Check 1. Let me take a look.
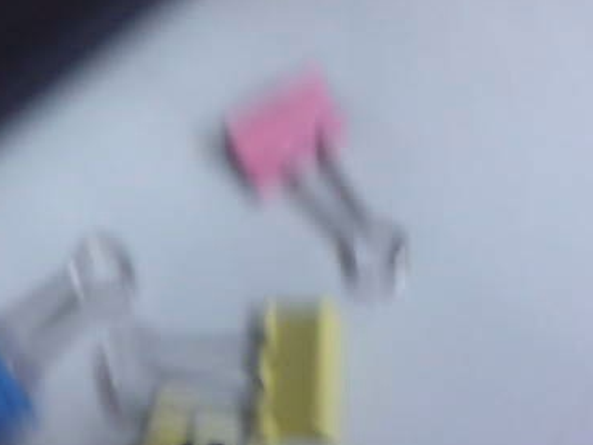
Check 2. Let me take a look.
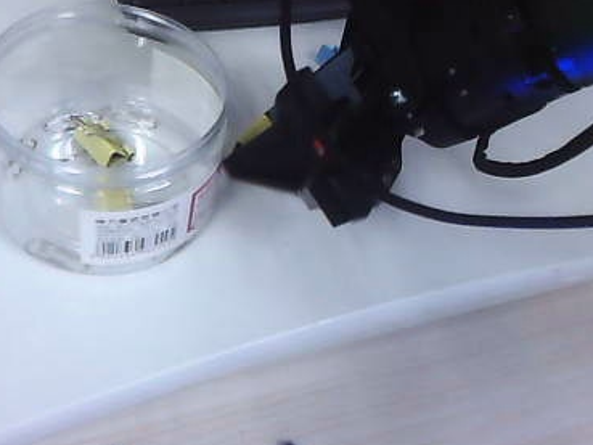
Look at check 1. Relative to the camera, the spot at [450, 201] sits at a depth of 17 centimeters.
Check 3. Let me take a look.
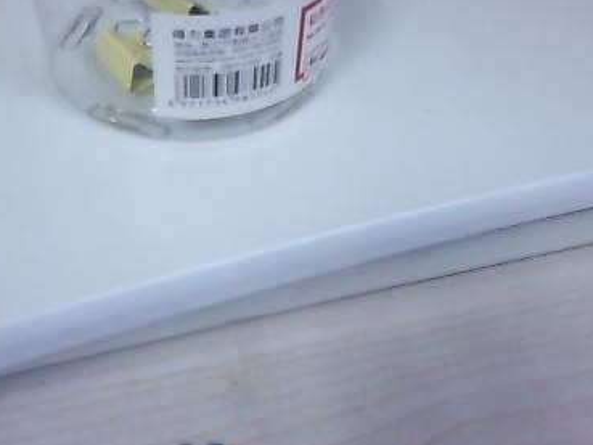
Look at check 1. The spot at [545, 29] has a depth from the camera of 18 centimeters.
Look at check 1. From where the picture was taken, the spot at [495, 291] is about 16 centimeters away.
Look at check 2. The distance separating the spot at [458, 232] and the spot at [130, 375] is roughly 17 centimeters.
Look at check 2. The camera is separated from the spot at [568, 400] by 39 centimeters.
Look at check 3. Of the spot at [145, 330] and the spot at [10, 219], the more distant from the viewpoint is the spot at [145, 330].
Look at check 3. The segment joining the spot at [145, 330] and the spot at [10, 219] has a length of 6 centimeters.
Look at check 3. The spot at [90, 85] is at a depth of 23 centimeters.
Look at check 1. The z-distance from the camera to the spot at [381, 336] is 16 centimeters.
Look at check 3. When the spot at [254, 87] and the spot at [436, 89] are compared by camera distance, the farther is the spot at [436, 89].
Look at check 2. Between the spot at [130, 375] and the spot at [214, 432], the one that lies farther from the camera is the spot at [214, 432].
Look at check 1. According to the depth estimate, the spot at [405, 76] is 18 centimeters from the camera.
